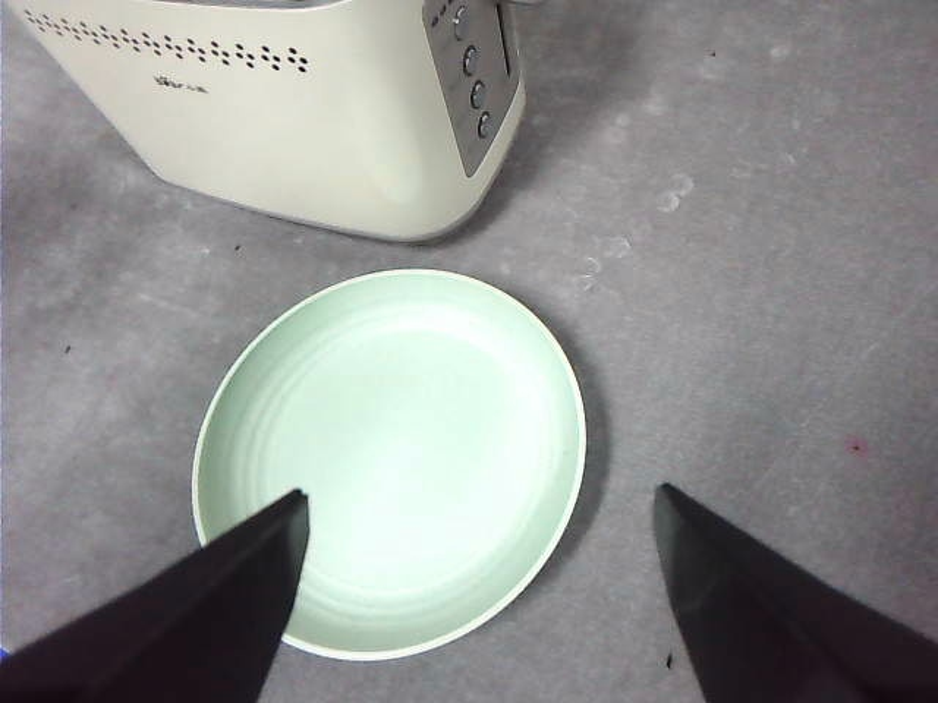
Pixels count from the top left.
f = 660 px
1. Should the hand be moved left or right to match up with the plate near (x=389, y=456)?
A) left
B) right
A
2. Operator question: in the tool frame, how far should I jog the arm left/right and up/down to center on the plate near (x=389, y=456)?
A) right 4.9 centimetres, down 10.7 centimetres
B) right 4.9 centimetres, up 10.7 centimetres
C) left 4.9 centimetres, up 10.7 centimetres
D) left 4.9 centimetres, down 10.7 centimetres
D
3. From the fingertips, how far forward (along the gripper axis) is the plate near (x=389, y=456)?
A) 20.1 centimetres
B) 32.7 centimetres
A
